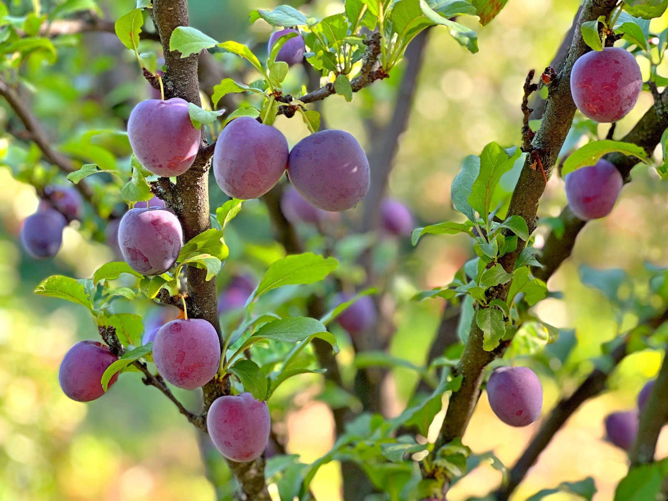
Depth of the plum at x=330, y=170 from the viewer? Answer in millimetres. Around 494 millimetres
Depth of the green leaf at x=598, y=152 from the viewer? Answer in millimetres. Around 550 millimetres
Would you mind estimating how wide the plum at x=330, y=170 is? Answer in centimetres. Around 4.1 centimetres
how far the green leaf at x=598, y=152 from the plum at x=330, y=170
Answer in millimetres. Around 168 millimetres
